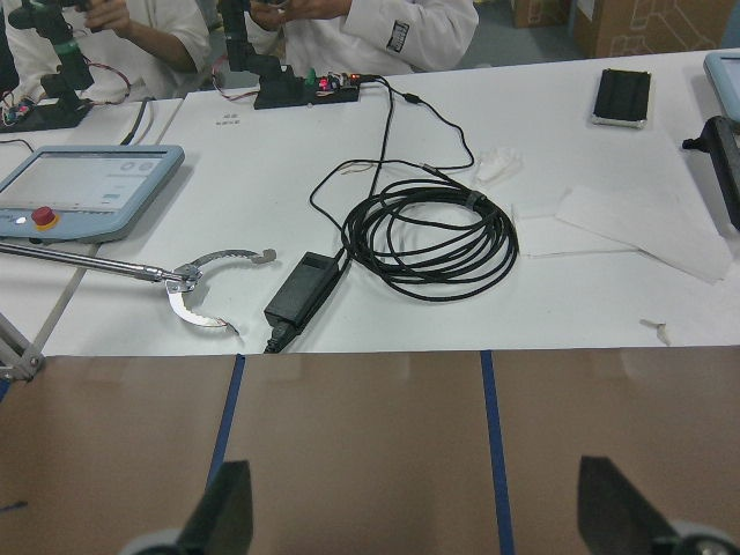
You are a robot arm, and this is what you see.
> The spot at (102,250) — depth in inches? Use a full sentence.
The distance between the lens and the spot at (102,250) is 30.8 inches.
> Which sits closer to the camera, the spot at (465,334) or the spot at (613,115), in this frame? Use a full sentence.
Weighing the spot at (465,334) against the spot at (613,115) for camera distance, the nearer is the spot at (465,334).
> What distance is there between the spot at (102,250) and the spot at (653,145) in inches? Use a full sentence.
The estimated distance from the spot at (653,145) to the spot at (102,250) is 32.4 inches.
